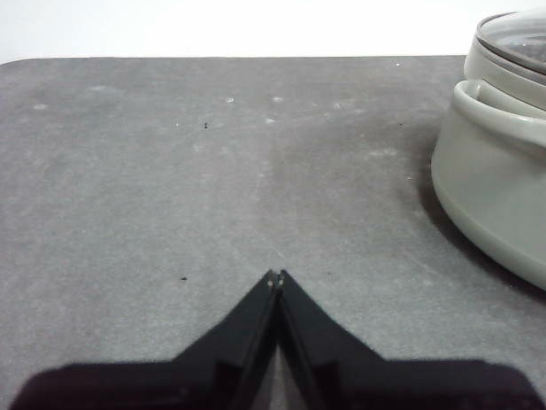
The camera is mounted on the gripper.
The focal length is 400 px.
The estimated depth of the point at 65,316 from the camera is 9.7 inches.
Judging by eye, the point at 376,143 is 17.2 inches from the camera.
In terms of distance to the camera, between the pot seen at 505,189 and the point at 215,169 the larger belongs to the point at 215,169.
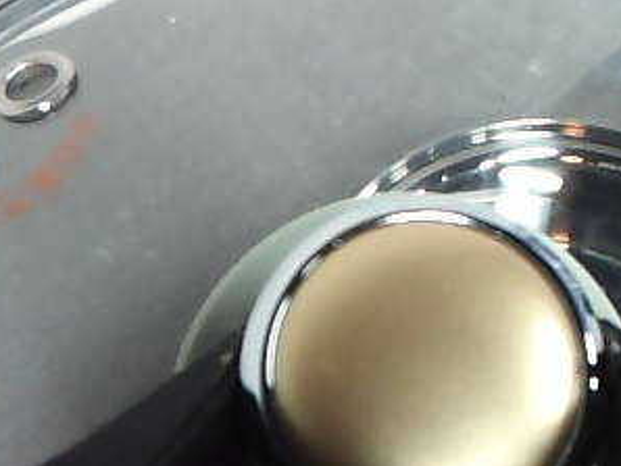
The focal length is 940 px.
The estimated depth of the point at 342,387 from the camera is 4.2 inches.
Judging by eye, the point at 296,223 is 5.9 inches from the camera.
In terms of distance to the camera, between the point at 19,59 and the point at 269,261 the larger belongs to the point at 19,59.
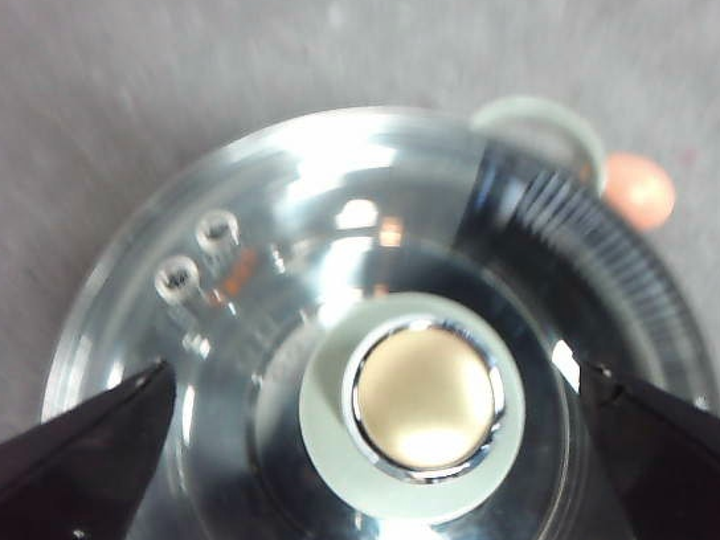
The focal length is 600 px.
The estimated depth of the knob seen at 414,405 from the camera is 6.7 inches.
Judging by eye, the point at 454,164 is 10.4 inches from the camera.
In terms of distance to the camera, between the point at 560,43 and the point at 579,530 the larger belongs to the point at 560,43.
